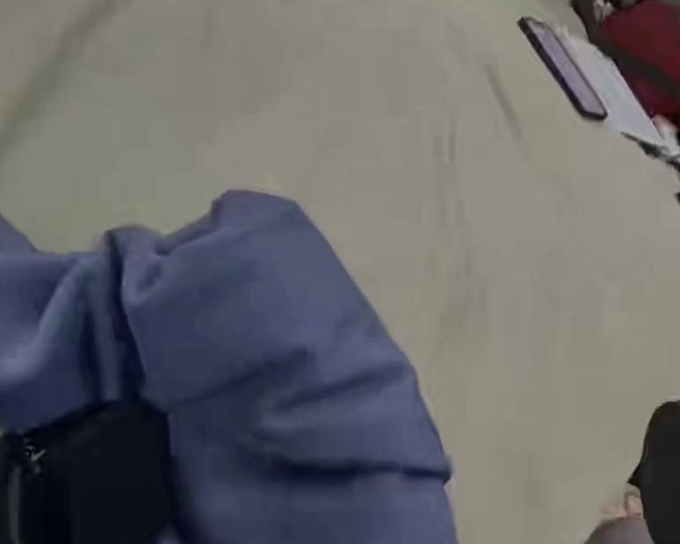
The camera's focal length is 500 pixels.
**Taking depth into account, what's the distance between point (631,23) and point (249,183) (m)? Round it.**
Somewhere around 0.82 metres.

**What distance is point (185,199) from the camera at (m)? Round it.**
Depth: 0.19 metres.

**Measured from the camera, is point (545,329) farther than point (641,57)? Reply YES or NO.**
NO.

**Determine whether point (631,23) is located at a distance greater than 0.3 metres from the camera. Reply YES or NO.**
YES.

**farther from camera: point (604,74) or point (508,116)?**
The more distant is point (604,74).

**Let me know the depth of point (249,183). [m] Round it.**
0.21 metres or so.

